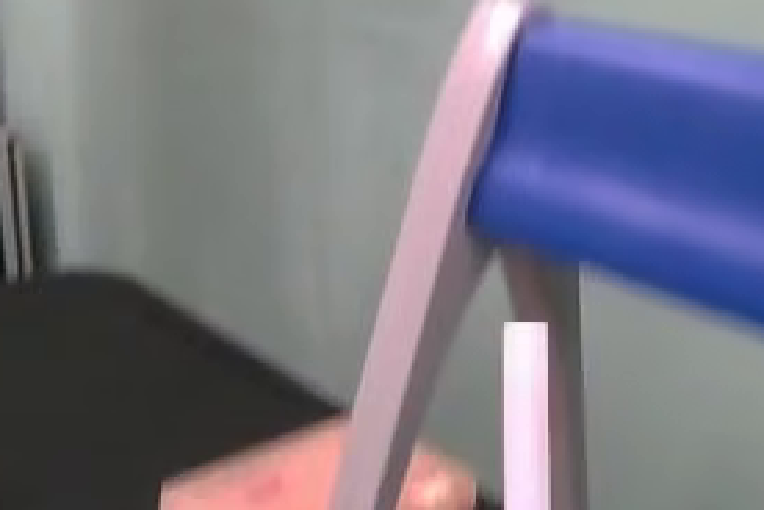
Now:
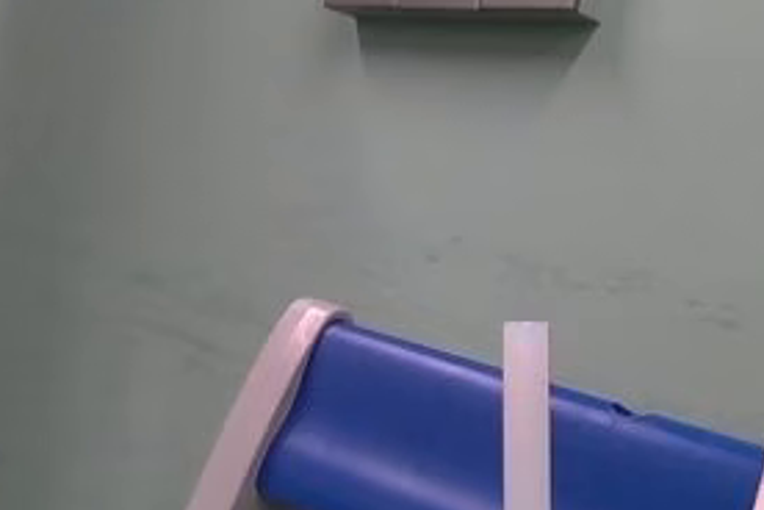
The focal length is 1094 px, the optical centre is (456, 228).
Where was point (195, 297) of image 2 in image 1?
out of view
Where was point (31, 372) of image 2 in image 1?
[232, 94]
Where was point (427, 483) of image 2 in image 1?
[668, 211]
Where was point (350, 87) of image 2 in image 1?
out of view
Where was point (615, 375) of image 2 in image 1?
out of view
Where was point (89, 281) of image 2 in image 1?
out of view
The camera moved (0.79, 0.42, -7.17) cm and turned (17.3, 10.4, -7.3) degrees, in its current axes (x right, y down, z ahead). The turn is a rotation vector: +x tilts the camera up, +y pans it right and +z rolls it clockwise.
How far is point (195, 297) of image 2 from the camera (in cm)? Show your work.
Same point in image 1: out of view, so can't triangulate
Depth by eye ≈ 107.1 cm
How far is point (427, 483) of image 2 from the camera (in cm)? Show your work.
Same point in image 1: (668, 211)
Lens distortion: small
With the camera's turn undone = (668, 211) rotated by (-17.3, -10.4, 7.3) degrees = (450, 563)
Shift in y = 563 − 483 = 80 px
Pixels from centre = 563 − 228 = 335 px
Depth = (focal length × move down − pixels from centre × move ahead) ÷ shift = (1094 × 0.42 − 335 × (-7.17)) ÷ 80 = (459.48 − (-2401.95)) ÷ 80 = 2861.43 ÷ 80 = 35.8 cm
